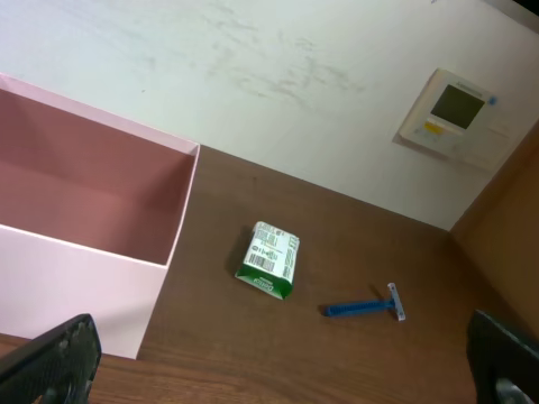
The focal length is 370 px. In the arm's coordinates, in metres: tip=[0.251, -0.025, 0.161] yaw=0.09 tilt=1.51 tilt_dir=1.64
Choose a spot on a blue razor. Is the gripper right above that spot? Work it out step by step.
Blue razor: pixel (349, 309)
Going straight down, the gripper lands: below the image
Offset right in the image ≈ 0.159 m
Offset up in the image ≈ 0.228 m
Image right, in the arm's axes = (cos(yaw), sin(yaw)) = (cos(0.09), sin(0.09)) = (0.996, 0.090)
Image up, in the arm's axes = (-sin(yaw), cos(yaw)) = (-0.090, 0.996)
Move = offset right × image right + offset up × image up = 0.159 × (0.996, 0.090) + 0.228 × (-0.090, 0.996) = (0.138, 0.241) m
Target = tip + move = (0.251, -0.025) + (0.138, 0.241) = (0.389, 0.216) m
Distance to move = √(0.138² + 0.241²) = 0.278 m
Lined up (within 0.02 m)? 0.278 ≥ 0.02, so no
